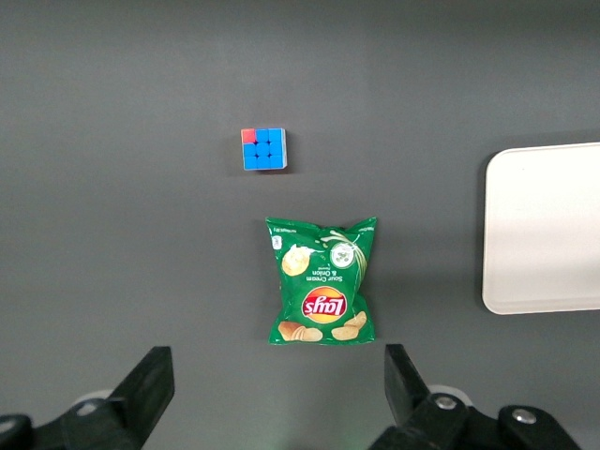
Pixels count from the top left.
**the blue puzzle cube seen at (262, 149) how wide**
5.9 cm

